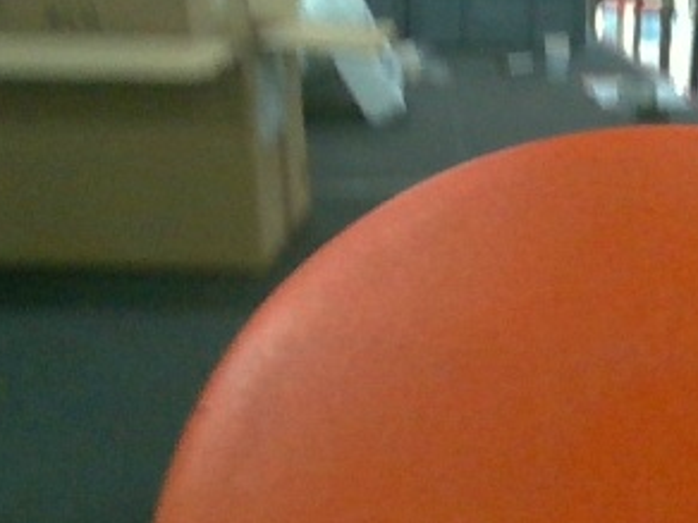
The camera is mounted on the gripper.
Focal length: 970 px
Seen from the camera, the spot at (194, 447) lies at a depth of 2.9 inches.
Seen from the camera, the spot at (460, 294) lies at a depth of 2.9 inches.
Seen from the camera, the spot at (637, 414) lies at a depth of 2.5 inches.
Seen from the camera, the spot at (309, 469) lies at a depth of 2.7 inches.
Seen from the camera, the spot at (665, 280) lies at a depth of 2.8 inches.
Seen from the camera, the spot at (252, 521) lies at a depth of 2.6 inches.
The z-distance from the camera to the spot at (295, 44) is 41.4 inches.
